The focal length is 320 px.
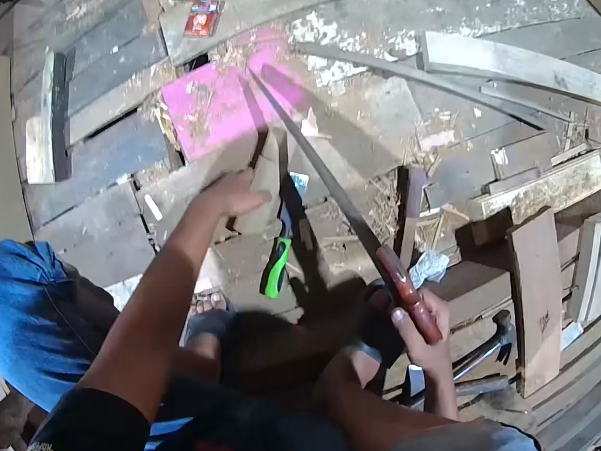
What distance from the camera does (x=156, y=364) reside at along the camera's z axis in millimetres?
263

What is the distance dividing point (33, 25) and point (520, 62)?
133.0cm

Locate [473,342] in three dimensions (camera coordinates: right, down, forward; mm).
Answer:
(354, 239, 545)

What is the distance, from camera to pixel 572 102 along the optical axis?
55.8cm

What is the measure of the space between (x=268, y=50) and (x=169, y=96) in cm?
23.7

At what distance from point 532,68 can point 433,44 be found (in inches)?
10.82

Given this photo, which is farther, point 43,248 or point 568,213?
point 568,213

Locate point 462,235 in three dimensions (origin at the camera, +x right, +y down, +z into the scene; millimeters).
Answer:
(355, 24, 633)

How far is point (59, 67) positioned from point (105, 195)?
1.205 feet

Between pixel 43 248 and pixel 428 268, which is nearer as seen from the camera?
pixel 43 248

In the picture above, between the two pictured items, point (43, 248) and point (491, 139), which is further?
point (491, 139)

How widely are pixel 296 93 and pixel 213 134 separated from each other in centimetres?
18.8

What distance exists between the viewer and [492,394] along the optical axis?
1.908 ft

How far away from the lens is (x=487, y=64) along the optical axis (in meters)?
0.54

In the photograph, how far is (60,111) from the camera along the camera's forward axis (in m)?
0.58

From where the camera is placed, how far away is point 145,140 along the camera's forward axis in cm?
63.1

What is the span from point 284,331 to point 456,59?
0.69 metres

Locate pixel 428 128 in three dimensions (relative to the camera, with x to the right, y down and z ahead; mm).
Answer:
(265, -196, 594)

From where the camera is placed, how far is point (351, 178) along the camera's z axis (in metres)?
0.62

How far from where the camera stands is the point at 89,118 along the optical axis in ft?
2.01

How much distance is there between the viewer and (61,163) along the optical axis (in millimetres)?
623
